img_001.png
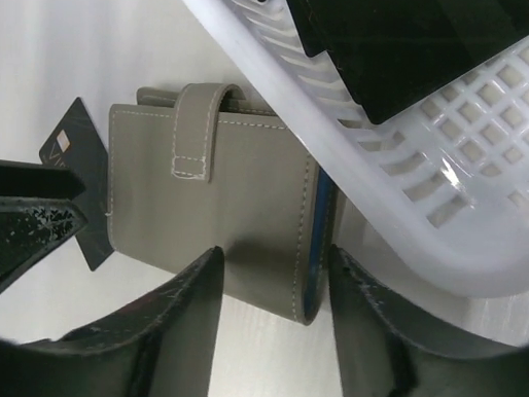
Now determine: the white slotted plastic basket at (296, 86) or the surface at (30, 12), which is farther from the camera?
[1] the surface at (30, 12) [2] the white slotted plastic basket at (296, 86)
[1]
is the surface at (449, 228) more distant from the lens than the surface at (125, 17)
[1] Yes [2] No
[2]
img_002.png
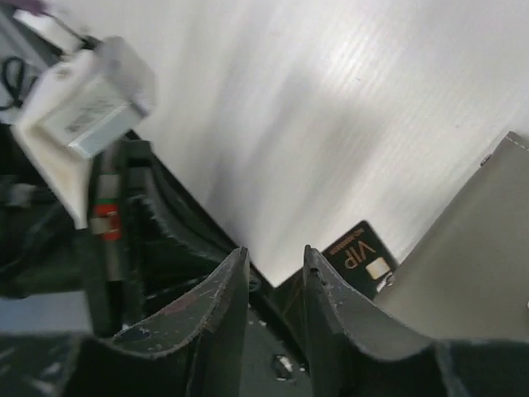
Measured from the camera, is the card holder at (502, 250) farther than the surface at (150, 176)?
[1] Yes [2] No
[2]
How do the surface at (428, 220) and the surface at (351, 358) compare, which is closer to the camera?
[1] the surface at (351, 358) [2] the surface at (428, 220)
[1]
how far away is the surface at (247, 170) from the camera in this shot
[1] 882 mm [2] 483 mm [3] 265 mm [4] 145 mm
[3]
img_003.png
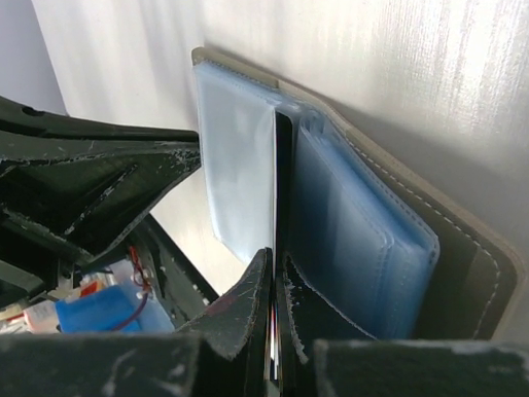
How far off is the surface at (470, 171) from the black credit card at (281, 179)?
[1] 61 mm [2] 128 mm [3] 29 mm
[1]
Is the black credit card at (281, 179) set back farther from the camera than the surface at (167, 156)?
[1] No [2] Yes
[1]
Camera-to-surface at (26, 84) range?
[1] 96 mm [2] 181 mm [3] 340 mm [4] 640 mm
[4]
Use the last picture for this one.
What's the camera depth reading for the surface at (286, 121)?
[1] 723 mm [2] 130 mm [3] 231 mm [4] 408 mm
[2]
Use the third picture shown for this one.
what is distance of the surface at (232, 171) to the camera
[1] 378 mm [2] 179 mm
[2]
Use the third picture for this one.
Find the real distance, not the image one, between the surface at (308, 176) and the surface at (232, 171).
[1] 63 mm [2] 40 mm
[1]
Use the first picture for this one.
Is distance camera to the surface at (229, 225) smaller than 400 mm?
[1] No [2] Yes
[2]
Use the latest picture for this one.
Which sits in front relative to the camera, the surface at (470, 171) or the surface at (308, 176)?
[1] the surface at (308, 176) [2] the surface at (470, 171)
[2]
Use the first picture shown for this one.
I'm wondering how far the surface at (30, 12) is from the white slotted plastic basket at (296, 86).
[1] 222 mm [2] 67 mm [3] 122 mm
[1]
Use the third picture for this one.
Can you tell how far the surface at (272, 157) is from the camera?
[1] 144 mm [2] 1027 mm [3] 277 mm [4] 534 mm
[1]
